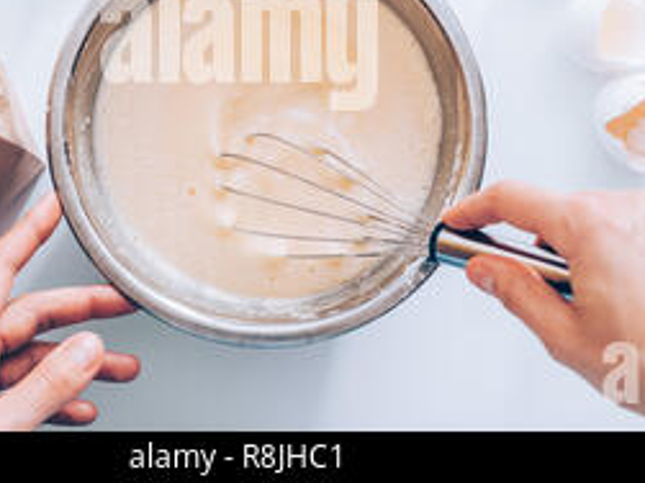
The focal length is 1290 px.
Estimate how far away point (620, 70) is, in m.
0.73
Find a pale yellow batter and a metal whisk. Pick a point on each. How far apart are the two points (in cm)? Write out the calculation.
Pale yellow batter: pixel (235, 116), depth ≈ 67.0 cm
Metal whisk: pixel (358, 211), depth ≈ 67.2 cm
Gap in the image plane ≈ 8.1 cm
Depth gap = 67.2 - 67.0 = 0.2 cm
Distance = √(gap in the image plane² + depth gap²) = √(8.1² + 0.2²) = 8.1 cm
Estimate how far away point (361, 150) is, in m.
0.67
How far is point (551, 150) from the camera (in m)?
0.73
